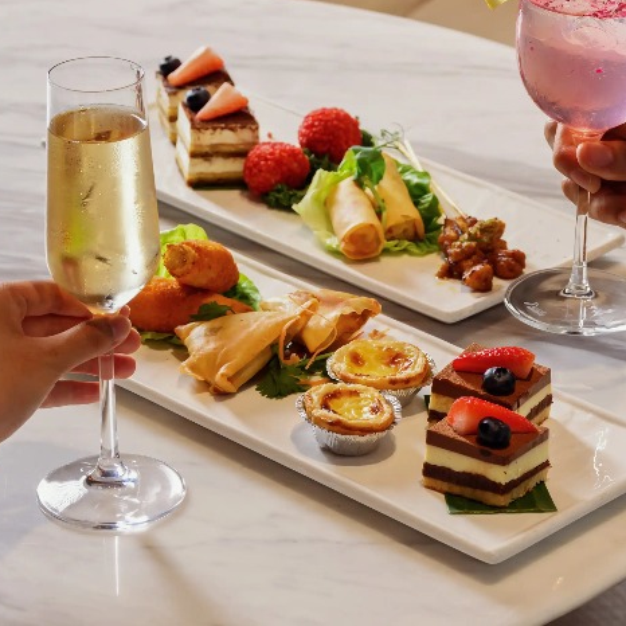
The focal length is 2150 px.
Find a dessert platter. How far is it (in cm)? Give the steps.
Pixel: (371, 411)
Edge pixels: (133, 315), (625, 492)
Span in pixels = sqrt((625 - 133)^2 + (492 - 315)^2) = 523 px
Physical span: about 24.5 cm
Distance = focal length * physical span / span in pixels = 2150 * 24.5 / 523 = 100.7 cm
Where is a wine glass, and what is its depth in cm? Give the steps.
Pixel: (101, 270)
Edge pixels: (93, 57), (113, 528)
Span in pixels = sqrt((113 - 93)^2 + (528 - 57)^2) = 471 px
Physical span: about 20.4 cm
Distance = focal length * physical span / span in pixels = 2150 * 20.4 / 471 = 93.1 cm
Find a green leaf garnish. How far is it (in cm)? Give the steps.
Pixel: (370, 179)
Edge pixels: (308, 188), (439, 207)
Span in pixels = sqrt((439 - 308)^2 + (207 - 188)^2) = 132 px
Physical span: about 7.8 cm
Distance = focal length * physical span / span in pixels = 2150 * 7.8 / 132 = 127.0 cm
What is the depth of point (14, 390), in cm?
92.1
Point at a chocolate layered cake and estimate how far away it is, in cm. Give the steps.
Pixel: (484, 464)
Edge pixels: (423, 461), (548, 468)
Span in pixels = sqrt((548 - 423)^2 + (468 - 461)^2) = 125 px
Physical span: about 5.6 cm
Distance = focal length * physical span / span in pixels = 2150 * 5.6 / 125 = 96.3 cm
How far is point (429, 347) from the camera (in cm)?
108.8
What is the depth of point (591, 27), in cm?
107.4
